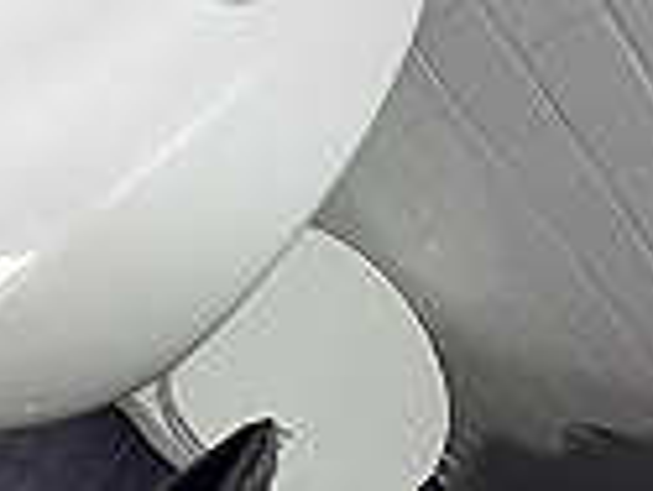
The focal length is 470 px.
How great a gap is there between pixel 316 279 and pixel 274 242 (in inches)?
18.43

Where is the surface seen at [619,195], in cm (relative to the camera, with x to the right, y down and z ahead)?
(30.9, -5.2, 49.1)

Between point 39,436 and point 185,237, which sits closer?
point 185,237

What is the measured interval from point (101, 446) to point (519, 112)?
35.04 inches

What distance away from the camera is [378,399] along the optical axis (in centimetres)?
67.4

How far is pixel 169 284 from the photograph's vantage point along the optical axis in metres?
0.17

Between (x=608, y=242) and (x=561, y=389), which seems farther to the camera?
(x=561, y=389)

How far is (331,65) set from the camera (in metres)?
0.24

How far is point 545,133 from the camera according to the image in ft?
1.58

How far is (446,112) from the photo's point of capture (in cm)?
51.5

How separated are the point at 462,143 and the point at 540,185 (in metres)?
0.10

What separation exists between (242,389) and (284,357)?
0.07 metres

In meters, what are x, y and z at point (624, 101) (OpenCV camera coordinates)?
(0.272, -0.131, 0.426)

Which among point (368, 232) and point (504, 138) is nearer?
point (504, 138)

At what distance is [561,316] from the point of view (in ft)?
2.16

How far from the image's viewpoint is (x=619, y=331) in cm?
62.9

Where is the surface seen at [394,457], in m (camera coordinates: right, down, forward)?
(0.098, 0.304, 0.663)

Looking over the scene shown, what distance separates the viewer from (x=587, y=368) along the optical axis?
715mm

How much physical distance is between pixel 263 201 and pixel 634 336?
63.1 cm

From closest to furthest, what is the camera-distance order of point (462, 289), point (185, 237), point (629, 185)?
point (185, 237) < point (629, 185) < point (462, 289)

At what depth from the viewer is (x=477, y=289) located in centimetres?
70.2

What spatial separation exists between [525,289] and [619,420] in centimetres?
33.7

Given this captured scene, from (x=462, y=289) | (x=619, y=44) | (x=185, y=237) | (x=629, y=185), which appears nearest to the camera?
(x=185, y=237)
